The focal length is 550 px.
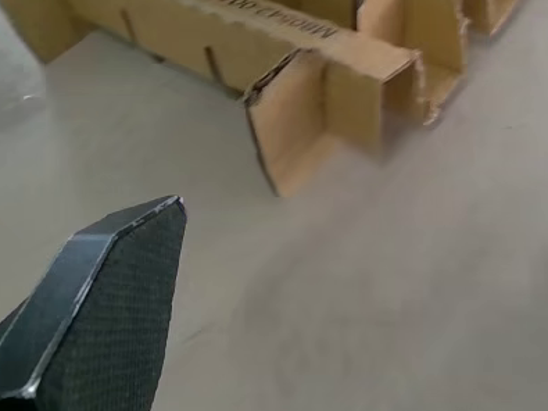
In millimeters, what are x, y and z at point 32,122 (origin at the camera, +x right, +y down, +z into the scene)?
(-94, -33, 222)

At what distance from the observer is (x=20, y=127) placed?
222mm

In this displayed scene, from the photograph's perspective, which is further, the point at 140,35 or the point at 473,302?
the point at 140,35

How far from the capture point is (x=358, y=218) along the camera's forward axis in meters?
0.164

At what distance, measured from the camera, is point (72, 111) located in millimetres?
221

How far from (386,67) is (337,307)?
6.6 cm

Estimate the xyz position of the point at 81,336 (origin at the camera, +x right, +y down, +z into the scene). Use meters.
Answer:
(-0.022, 0.015, 0.066)

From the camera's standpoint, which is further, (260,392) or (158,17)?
(158,17)

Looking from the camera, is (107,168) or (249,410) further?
(107,168)

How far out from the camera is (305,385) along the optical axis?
141 mm

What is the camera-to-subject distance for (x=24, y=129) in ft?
0.724

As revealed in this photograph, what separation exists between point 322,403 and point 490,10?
0.134 metres

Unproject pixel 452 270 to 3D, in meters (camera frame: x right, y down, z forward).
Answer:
(0.049, 0.018, 0.148)

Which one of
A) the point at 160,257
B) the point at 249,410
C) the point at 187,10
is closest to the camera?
the point at 160,257

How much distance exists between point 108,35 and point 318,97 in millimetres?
130

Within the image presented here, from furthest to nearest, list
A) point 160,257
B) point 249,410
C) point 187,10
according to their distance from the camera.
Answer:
point 187,10
point 249,410
point 160,257

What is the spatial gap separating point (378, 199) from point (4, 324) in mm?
119

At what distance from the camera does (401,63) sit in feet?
0.473

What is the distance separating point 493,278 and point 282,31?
93mm

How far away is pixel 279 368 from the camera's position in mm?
145

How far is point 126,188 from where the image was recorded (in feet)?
0.632

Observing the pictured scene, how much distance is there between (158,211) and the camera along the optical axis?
9.3cm
